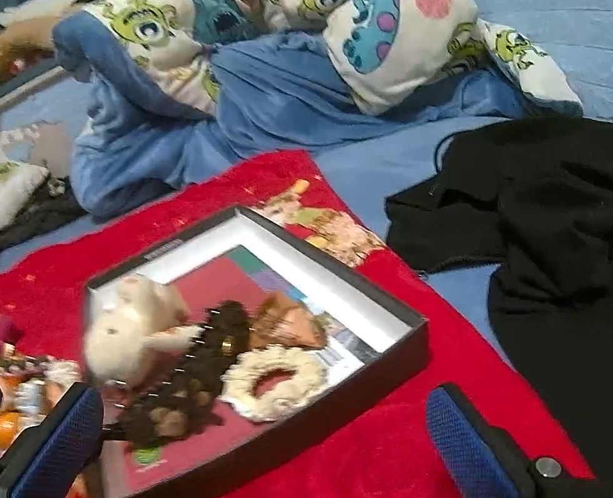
**How far back from the lens is point [291, 139]? (in centimetres) Number only.**
79.0

**Does the gap between the lens and point [503, 311] exceed 10 cm?**
Yep.

**Tell me which of point [38, 472] and point [512, 87] sits nearer to the lens.**
point [38, 472]

**Find the real distance, not the image one, between point [503, 311] and point [269, 485]. (in centimetres) Number only.**
19.4

**Give me the depth of point [132, 170]. (in centimetres) Number only.**
78.1

**Seen from the camera, which is farther off, point [269, 485] or point [442, 73]?**
point [442, 73]

